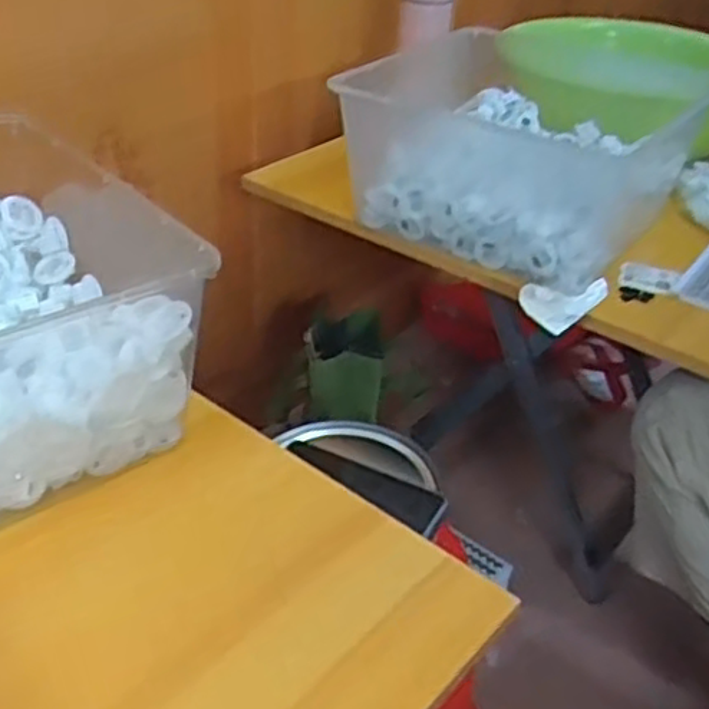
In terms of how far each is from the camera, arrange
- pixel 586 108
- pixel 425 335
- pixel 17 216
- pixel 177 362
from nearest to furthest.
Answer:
pixel 177 362, pixel 17 216, pixel 586 108, pixel 425 335

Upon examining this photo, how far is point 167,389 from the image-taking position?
1.800 feet

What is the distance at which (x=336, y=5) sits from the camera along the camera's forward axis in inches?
40.55

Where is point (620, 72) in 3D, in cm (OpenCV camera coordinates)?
(31.3, -33.2, 101.1)

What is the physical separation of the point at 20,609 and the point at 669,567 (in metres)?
0.63

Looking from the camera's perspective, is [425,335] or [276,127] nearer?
[276,127]

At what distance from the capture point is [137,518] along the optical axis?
0.53 metres

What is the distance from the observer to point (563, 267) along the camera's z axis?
2.431 feet

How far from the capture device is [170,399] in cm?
55.7

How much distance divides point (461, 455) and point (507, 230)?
2.144 ft

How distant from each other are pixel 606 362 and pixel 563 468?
32.5cm

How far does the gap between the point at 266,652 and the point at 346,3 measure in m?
0.82

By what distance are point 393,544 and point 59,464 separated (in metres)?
0.21

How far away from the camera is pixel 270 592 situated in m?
0.49

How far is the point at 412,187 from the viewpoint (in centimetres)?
80.7

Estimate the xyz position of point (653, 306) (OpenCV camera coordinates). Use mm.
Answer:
(265, -43, 758)

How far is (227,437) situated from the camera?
23.01 inches

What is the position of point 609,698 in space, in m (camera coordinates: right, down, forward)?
(0.293, 0.396, 0.975)

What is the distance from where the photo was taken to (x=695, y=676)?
0.97m

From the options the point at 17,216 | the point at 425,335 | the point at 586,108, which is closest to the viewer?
the point at 17,216

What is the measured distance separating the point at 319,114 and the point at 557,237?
456 mm

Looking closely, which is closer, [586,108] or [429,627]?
[429,627]

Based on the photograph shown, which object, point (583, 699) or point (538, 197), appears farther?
point (583, 699)
